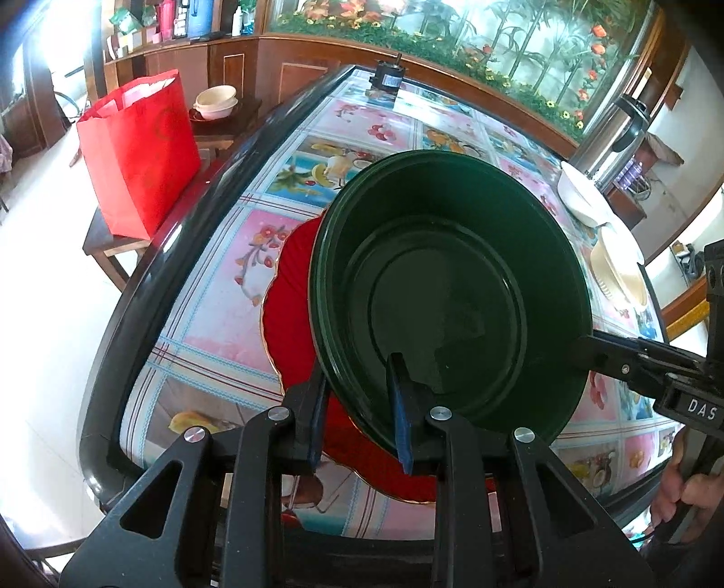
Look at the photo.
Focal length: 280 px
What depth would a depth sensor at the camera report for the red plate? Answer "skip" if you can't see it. 137 mm
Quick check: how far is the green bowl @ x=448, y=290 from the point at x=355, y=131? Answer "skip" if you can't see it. 261 mm
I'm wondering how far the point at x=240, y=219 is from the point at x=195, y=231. 38 mm
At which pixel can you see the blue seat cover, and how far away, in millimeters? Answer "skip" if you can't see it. skip
